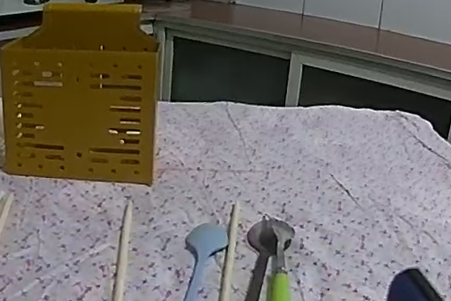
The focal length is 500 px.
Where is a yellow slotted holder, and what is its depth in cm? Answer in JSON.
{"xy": [80, 82], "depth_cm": 46.1}
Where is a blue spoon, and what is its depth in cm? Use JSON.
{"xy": [206, 239], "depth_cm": 39.3}
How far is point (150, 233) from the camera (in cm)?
40.5
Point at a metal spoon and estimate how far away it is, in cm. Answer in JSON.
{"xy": [259, 236], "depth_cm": 40.0}
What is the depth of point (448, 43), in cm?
160.6
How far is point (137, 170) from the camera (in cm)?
48.9
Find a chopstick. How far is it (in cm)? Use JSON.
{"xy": [125, 232], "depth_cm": 39.9}
